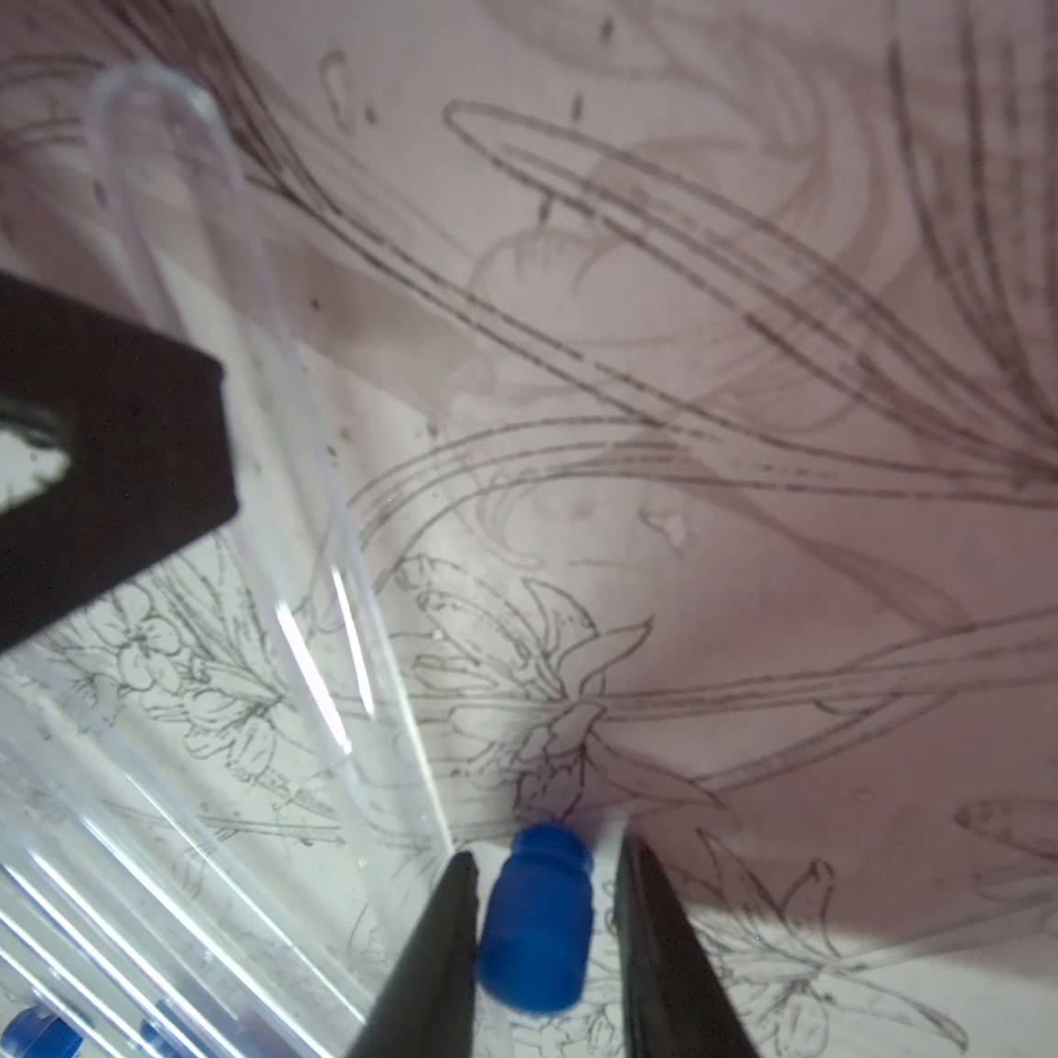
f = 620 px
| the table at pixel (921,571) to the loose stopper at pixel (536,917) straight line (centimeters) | 6.1 |
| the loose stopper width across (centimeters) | 1.4 |
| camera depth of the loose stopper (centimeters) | 8.0 |
